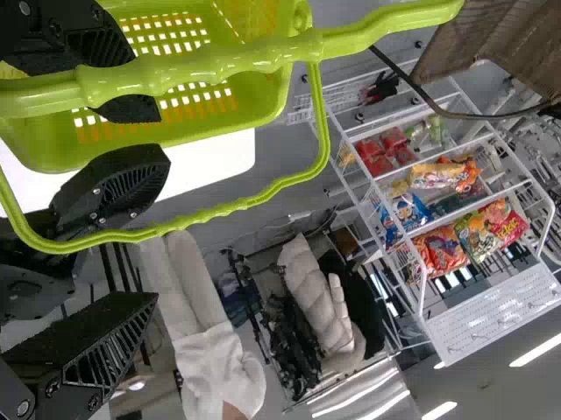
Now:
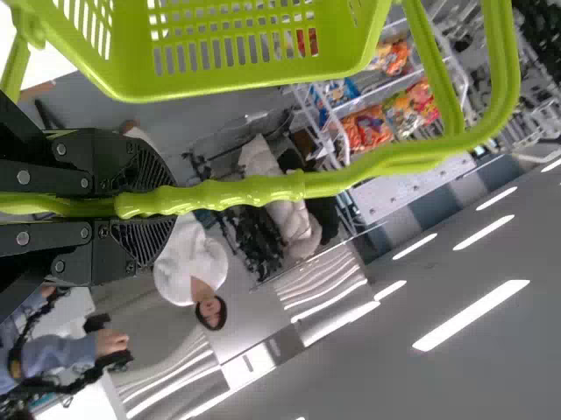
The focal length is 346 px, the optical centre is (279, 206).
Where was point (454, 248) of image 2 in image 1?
[511, 365]
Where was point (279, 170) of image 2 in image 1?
[319, 272]
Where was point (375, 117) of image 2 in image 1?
[448, 239]
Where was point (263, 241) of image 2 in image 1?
[301, 353]
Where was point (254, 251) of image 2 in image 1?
[290, 363]
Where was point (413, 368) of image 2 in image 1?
out of view
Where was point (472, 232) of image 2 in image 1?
[529, 345]
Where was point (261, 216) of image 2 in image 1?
[299, 322]
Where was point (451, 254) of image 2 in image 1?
[509, 371]
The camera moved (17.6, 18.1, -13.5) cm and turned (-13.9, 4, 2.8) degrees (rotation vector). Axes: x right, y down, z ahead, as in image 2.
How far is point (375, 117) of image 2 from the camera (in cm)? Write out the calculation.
Same point in image 1: (448, 239)
Lens distortion: small
Corrected for the turn = (448, 239) rotated by (13.9, -4, -2.8) degrees = (420, 147)
Shift in x = 420 - 375 = 45 px
Pixels from centre = 420 - 279 = 141 px
Depth = (focal length * move right - pixels from centre * move ahead) / shift = (346 * 17.6 - 141 * (-13.5)) / 45 = (6089.6 - (-1903.5)) / 45 = 7993.1 / 45 = 177.6 cm
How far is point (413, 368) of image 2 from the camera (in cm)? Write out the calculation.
Same point in image 1: out of view, so can't triangulate
Estimated depth ~ 278.4 cm
